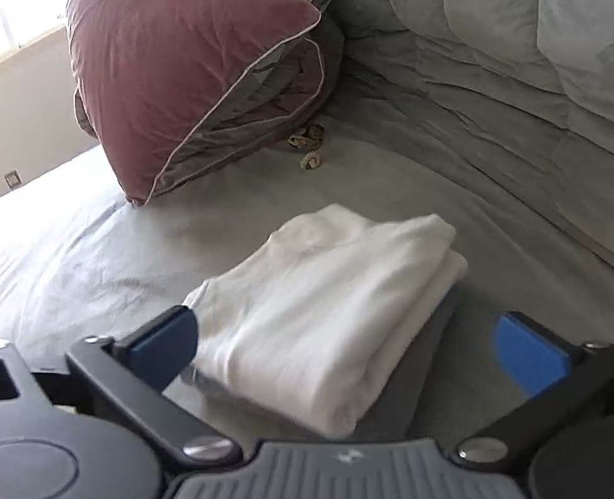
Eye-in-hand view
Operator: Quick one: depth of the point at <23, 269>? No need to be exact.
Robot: 79 cm
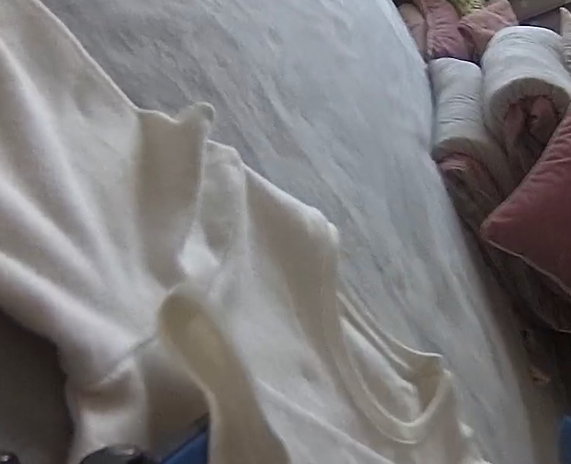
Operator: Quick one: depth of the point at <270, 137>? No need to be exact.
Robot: 34 cm
